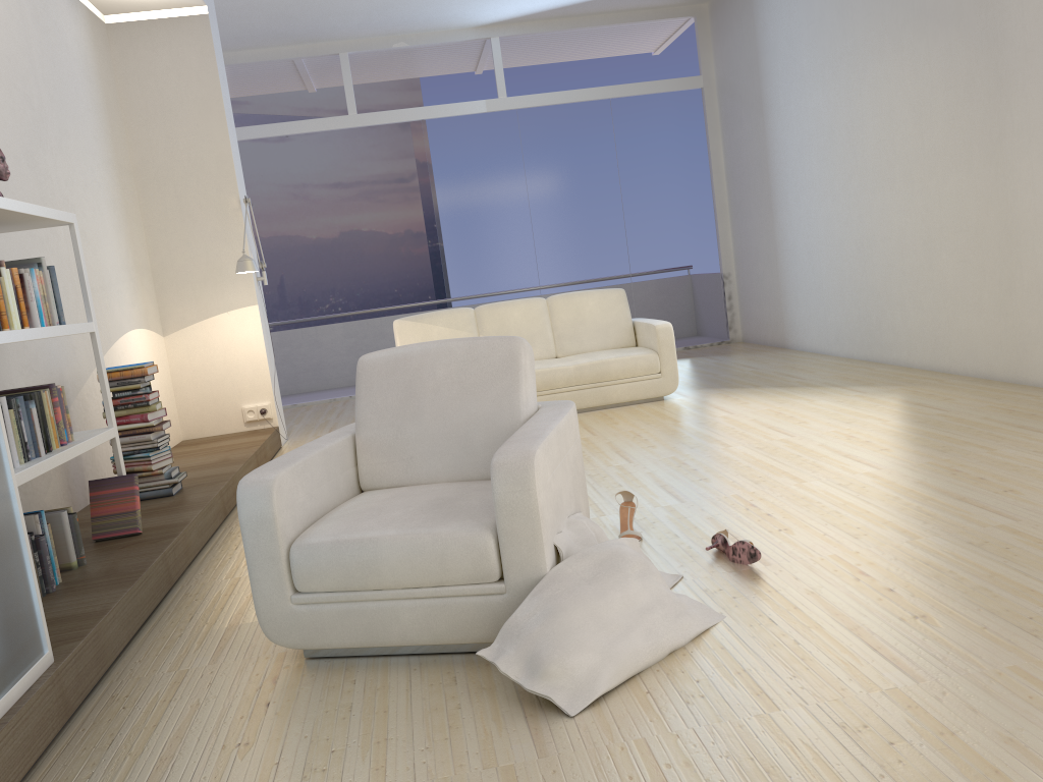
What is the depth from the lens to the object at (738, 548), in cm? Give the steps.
Edge pixels: (711, 538), (759, 560)
Actual size parallel to the image plane: about 18.0 cm
Size in the image = sqrt((759 - 711)^2 + (560 - 538)^2) = 53 px
Focal length: about 900 px
Distance from the camera = focal length * actual size / size in the image = 900 * 18.0 / 53 = 305.7 cm
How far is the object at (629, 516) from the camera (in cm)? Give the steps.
Edge pixels: (626, 490), (630, 537)
Actual size parallel to the image plane: about 18.5 cm
Size in the image = sqrt((630 - 626)^2 + (537 - 490)^2) = 47 px
Distance from the camera = focal length * actual size / size in the image = 900 * 18.5 / 47 = 354.3 cm
